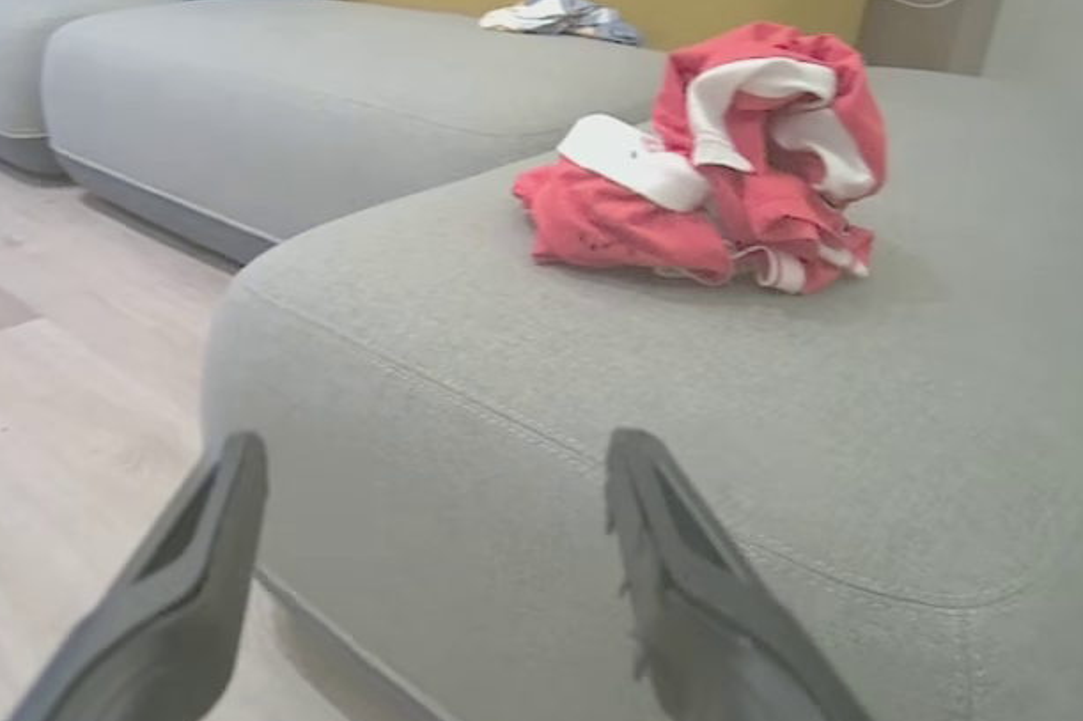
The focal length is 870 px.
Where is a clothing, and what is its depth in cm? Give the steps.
Pixel: (732, 169)
Edges: (568, 132), (886, 170)
Size in pixels = sqrt((886 - 568)^2 + (170 - 132)^2) = 320 px
Real size ≈ 18.8 cm
Distance from the camera = focal length * real size / size in pixels = 870 * 18.8 / 320 = 51.1 cm
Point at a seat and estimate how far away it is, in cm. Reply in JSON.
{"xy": [929, 415], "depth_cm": 41.8}
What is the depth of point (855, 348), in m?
0.459
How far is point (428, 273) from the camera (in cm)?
54.9
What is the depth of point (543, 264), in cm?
54.5
